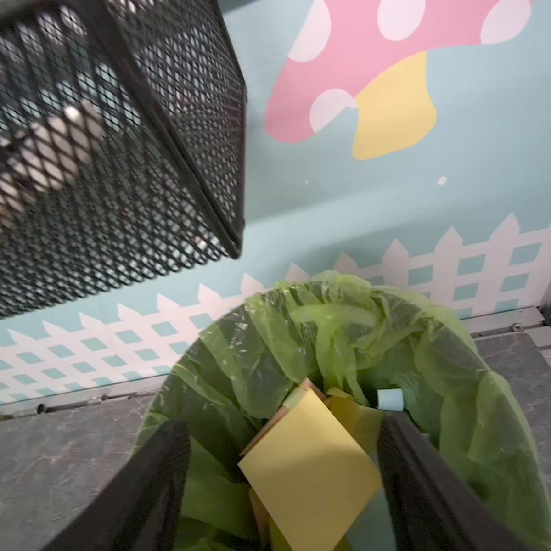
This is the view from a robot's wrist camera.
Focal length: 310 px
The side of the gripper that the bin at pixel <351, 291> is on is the right.
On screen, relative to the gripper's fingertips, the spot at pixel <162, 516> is lower.
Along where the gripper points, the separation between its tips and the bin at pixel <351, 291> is 11.5cm.
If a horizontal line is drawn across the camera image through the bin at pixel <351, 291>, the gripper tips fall below it.
